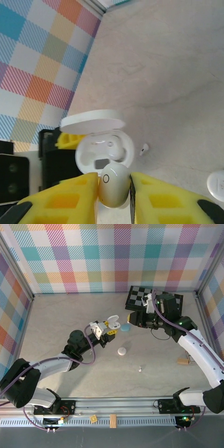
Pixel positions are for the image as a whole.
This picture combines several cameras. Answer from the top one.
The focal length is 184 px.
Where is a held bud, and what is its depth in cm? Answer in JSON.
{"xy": [113, 183], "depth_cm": 8.7}
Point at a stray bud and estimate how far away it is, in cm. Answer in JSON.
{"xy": [145, 149], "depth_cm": 42.8}
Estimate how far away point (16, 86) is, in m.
0.666
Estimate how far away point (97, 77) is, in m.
0.667
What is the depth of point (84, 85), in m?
0.720
